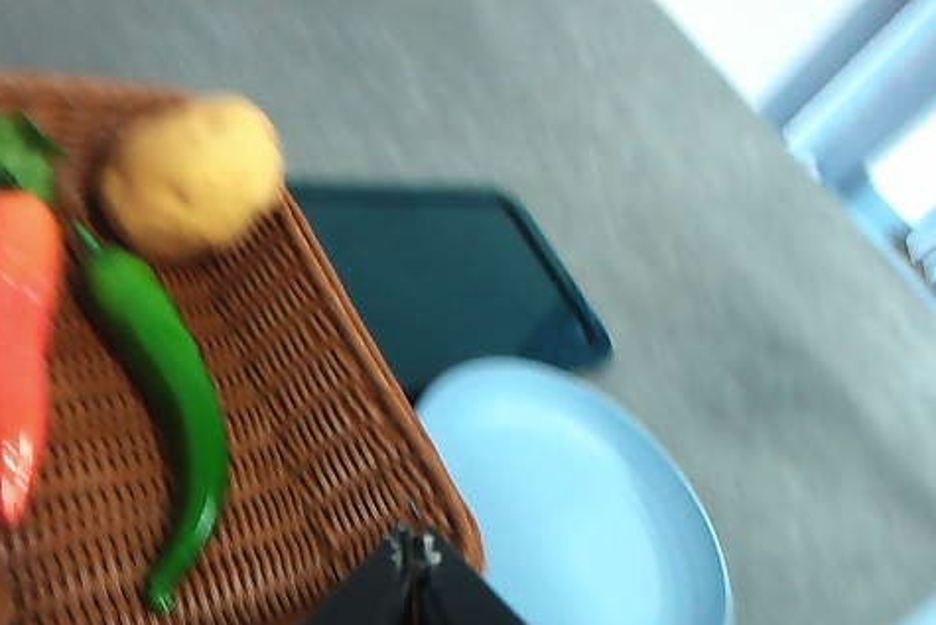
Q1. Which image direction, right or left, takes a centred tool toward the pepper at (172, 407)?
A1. left

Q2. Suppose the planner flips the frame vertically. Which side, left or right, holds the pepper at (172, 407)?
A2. left

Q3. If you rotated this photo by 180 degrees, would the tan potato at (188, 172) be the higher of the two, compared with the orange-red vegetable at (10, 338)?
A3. no

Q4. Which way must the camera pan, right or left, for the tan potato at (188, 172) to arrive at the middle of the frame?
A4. left

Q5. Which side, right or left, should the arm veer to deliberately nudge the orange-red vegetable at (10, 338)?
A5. left

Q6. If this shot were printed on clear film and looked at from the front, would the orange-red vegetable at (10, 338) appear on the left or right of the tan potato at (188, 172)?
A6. left

